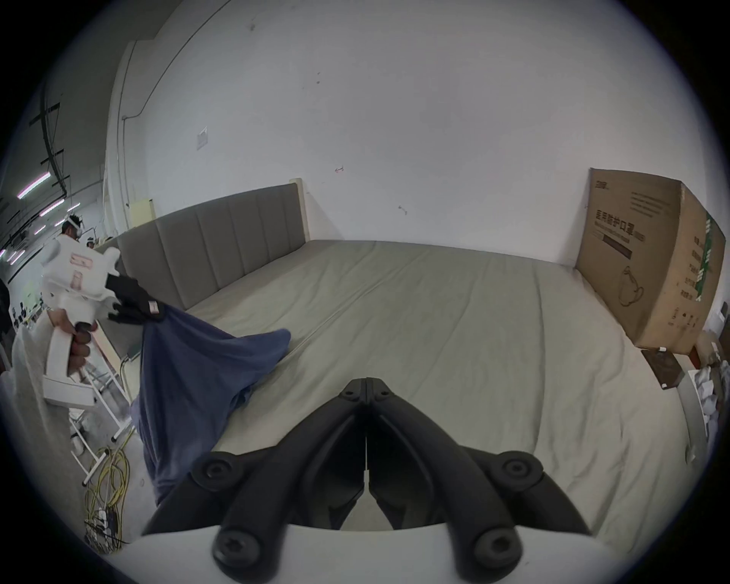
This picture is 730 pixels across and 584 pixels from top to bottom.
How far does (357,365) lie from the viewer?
39.2 cm

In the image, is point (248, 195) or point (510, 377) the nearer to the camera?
point (510, 377)

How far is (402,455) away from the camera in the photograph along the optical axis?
0.204ft

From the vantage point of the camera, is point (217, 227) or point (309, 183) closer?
point (217, 227)

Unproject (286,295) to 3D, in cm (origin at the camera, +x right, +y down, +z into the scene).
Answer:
(-24.9, 0.9, 65.6)

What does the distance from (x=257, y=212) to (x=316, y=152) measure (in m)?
0.48

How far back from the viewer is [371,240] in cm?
111.1

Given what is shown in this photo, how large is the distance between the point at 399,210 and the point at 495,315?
28.01 inches

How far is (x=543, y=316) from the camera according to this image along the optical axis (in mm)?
452

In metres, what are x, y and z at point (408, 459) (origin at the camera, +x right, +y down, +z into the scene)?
(0.015, 0.057, 0.058)

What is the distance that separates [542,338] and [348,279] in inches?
23.49

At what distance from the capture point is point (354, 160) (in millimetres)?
959

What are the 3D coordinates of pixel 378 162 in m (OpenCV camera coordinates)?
(0.065, -0.627, 0.925)

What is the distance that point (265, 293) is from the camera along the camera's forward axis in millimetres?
680

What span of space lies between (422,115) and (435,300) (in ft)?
2.74

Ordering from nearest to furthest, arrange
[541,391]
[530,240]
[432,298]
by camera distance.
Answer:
[541,391], [432,298], [530,240]

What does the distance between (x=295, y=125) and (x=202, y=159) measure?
3.842 ft

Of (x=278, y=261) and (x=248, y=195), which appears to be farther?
(x=278, y=261)

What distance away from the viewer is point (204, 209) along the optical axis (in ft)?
2.08

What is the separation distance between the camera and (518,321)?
44.9 centimetres

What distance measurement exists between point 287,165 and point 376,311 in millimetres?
1103

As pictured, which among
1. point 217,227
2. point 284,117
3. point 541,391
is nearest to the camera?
point 541,391

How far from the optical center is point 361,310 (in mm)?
550
